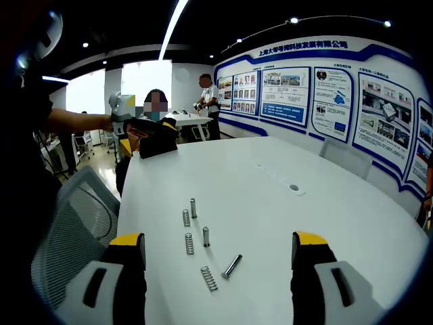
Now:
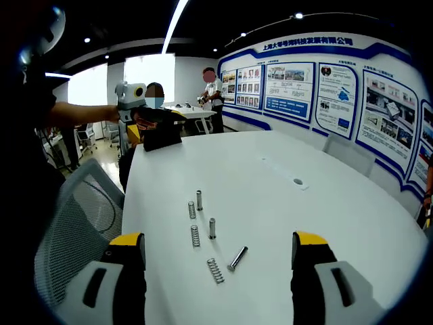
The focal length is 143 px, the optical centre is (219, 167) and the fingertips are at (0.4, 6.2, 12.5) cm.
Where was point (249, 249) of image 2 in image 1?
[243, 257]
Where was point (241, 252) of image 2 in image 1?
[235, 260]
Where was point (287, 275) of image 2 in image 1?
[286, 276]
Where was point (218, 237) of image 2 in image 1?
[212, 245]
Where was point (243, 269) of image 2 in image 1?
[238, 277]
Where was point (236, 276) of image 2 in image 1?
[231, 284]
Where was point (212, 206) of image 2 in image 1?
[207, 213]
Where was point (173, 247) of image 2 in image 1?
[167, 254]
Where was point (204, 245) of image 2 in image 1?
[198, 253]
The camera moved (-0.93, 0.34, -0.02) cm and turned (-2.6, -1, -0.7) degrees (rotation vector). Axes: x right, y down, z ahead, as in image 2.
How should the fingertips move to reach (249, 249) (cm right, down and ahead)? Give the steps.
Match in image 1: (243, 257)
Lens distortion: too large to triangulate
Depth ≈ 25.8 cm
Right of the camera ≈ 6.3 cm
Down from the camera ≈ 17.1 cm
From the fingertips = (right, down, depth) - fingertips = (6.3, 17.1, 25.8) - (0.4, 6.2, 12.5) = (5.9, 10.9, 13.3) cm
Would closing now pinch that exact spot? no
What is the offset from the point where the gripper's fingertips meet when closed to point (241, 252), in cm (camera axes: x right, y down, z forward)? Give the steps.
Match in image 1: (235, 260)
Lens distortion: too large to triangulate
Depth ≈ 24.6 cm
Right of the camera ≈ 4.4 cm
Down from the camera ≈ 16.8 cm
From the fingertips = (right, down, depth) - fingertips = (4.4, 16.8, 24.6) - (0.4, 6.2, 12.5) = (4.0, 10.6, 12.1) cm
Would closing now pinch that exact spot? no
